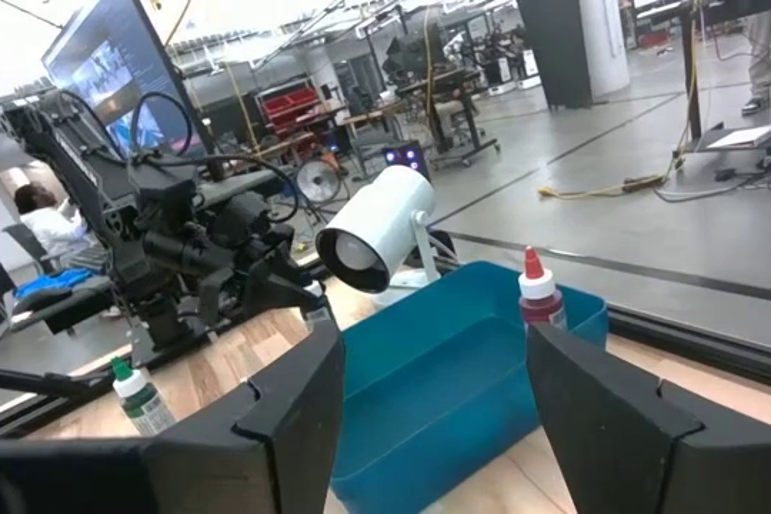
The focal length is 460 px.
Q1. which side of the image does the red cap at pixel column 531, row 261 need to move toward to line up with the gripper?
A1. Left

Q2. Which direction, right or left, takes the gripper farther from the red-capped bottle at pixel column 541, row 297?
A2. Left

